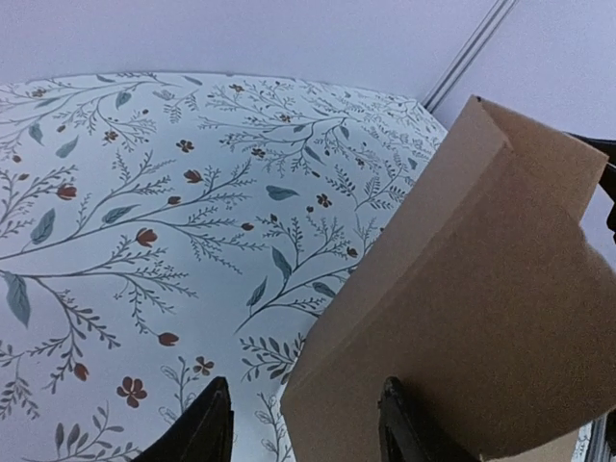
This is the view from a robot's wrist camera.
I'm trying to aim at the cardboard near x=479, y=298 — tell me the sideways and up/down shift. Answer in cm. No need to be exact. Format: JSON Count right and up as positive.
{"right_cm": 4, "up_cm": 4}
